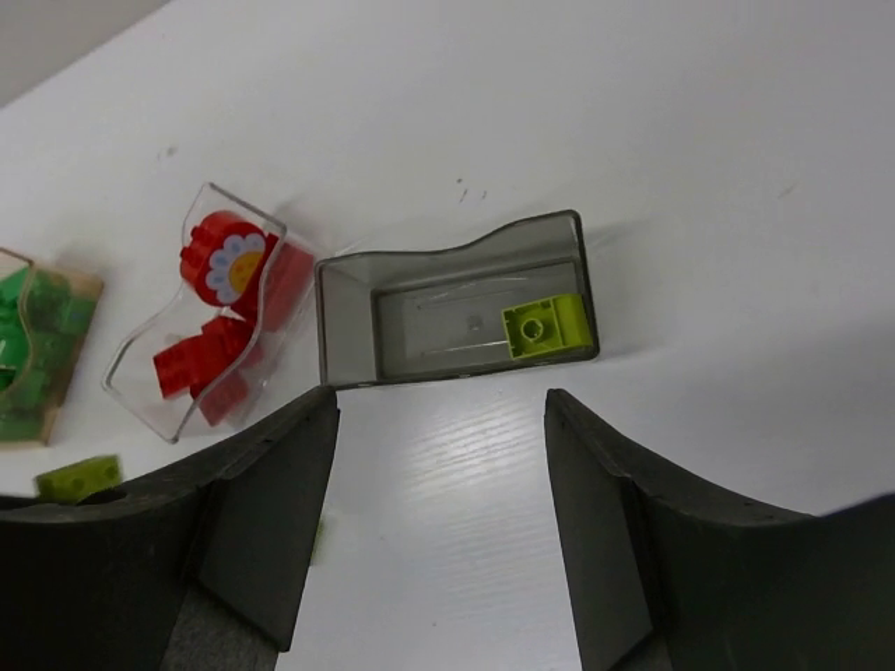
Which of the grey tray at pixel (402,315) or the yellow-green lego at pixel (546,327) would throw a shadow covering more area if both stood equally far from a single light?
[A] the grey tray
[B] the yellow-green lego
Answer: A
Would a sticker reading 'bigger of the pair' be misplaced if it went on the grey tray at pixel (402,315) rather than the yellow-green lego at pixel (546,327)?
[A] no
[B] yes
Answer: A
